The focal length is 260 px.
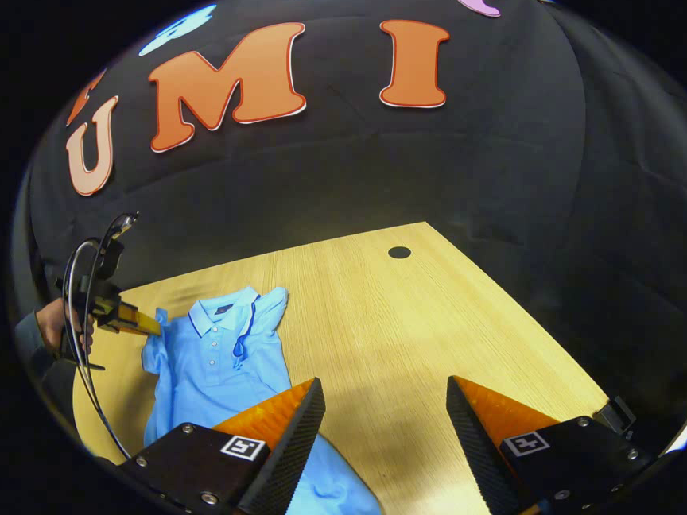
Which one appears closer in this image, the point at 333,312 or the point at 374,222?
the point at 333,312

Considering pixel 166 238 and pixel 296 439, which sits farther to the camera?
pixel 166 238

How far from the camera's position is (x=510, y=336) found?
0.301 m

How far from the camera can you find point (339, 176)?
53.9 centimetres

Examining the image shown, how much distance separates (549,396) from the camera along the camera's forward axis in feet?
0.641

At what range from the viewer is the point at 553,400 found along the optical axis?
18.8cm

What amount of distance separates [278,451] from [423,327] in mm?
326

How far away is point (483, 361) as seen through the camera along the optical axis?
0.912 ft

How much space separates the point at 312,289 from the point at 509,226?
546 millimetres

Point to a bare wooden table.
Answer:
(386, 331)

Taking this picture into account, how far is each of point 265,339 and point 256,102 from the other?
488 mm

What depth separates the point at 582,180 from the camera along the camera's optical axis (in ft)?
1.329

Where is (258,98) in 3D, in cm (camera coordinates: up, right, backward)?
(35.2, -17.8, -38.7)

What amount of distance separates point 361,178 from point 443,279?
1.005ft

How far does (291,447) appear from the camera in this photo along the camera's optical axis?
2.97 inches

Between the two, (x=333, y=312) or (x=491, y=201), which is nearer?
(x=333, y=312)

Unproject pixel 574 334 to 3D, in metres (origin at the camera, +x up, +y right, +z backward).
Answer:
(-0.285, 0.763, -0.555)

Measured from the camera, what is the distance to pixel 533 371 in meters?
0.237
